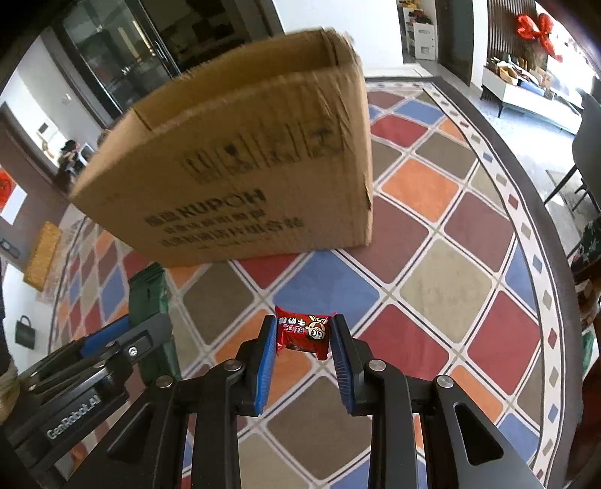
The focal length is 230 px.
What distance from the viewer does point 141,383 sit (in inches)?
7.32

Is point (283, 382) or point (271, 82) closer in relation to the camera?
point (271, 82)

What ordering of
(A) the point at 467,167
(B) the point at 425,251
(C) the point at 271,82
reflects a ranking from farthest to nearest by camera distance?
(A) the point at 467,167
(B) the point at 425,251
(C) the point at 271,82

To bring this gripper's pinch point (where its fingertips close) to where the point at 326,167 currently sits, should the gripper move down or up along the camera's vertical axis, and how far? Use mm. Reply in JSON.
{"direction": "up", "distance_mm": 82}

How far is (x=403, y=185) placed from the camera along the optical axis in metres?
0.214

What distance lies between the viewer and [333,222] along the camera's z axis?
15.7 centimetres

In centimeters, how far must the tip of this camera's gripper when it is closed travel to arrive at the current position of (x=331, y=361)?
5.5

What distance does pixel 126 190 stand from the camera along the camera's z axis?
114 millimetres

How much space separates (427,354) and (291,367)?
10.4 cm

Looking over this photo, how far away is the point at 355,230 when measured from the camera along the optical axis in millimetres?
166

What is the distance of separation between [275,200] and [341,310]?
9.8 centimetres

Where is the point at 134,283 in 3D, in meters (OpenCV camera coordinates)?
(-0.132, 0.018, 0.145)

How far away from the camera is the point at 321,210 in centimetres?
14.4

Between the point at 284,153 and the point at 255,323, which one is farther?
the point at 255,323

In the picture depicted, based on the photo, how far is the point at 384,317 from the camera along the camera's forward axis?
0.545 feet

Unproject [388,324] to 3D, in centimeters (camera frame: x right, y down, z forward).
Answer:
(6.5, 4.9, 16.3)

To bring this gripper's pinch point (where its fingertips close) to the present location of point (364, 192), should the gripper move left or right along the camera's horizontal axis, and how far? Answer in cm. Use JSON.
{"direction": "right", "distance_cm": 3.4}

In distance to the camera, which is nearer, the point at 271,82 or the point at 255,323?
the point at 271,82

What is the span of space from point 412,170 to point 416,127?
9.4 centimetres

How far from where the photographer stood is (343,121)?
84mm

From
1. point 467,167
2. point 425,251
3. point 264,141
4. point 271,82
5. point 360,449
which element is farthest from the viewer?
point 467,167

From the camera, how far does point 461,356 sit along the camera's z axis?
0.135m

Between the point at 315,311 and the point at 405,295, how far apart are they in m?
0.073

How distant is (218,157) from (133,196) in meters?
0.075

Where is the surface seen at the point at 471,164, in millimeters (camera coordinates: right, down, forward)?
(200, -113, 205)

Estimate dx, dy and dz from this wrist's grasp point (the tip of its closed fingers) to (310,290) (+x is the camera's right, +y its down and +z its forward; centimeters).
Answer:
(0.5, -1.0, 6.1)

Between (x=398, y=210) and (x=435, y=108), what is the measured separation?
234 mm
